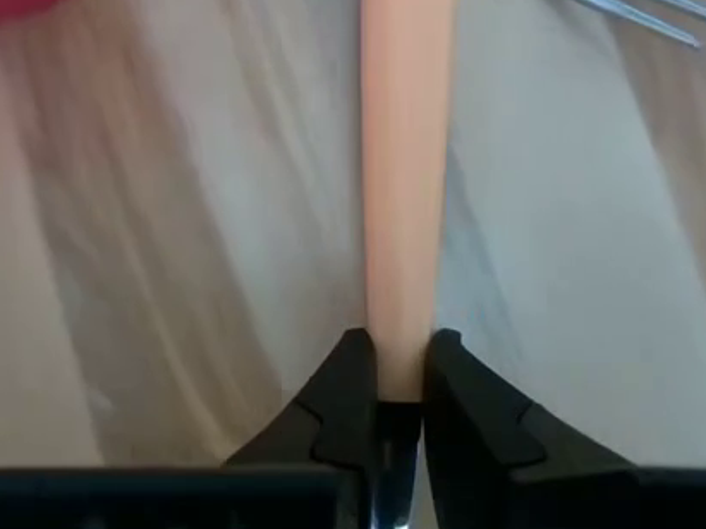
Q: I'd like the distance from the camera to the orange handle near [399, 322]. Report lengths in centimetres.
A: 9.4
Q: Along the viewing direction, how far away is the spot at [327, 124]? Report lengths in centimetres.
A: 12.0
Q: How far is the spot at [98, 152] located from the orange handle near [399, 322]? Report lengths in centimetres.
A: 7.3
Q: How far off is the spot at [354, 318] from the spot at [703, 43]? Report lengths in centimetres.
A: 10.2
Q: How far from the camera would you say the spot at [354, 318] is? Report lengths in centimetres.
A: 11.5
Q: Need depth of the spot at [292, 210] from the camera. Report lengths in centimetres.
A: 11.7
